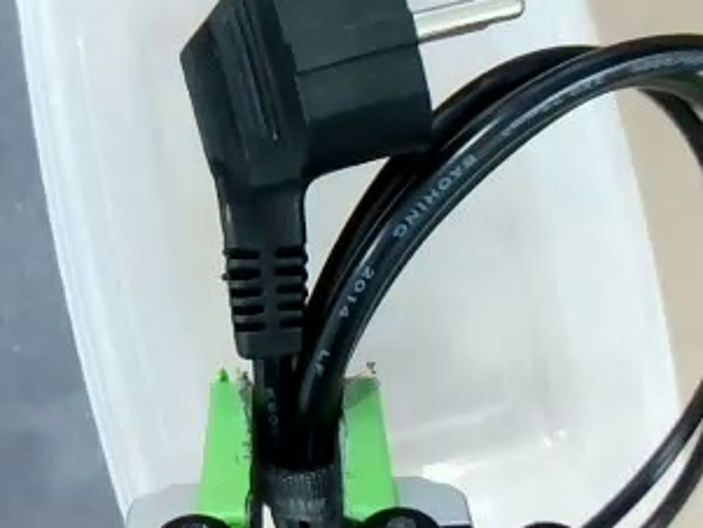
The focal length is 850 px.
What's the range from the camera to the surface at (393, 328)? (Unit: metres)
The camera is 0.403 metres from the surface at (393, 328).
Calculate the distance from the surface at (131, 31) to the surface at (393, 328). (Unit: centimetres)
Best guess: 19.4 centimetres.
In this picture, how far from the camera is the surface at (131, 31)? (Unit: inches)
It's 15.7 inches away.
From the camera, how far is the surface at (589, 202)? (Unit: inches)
Maybe 12.7 inches.
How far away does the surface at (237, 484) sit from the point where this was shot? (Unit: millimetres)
121 millimetres, roughly.
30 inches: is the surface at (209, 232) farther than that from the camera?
no
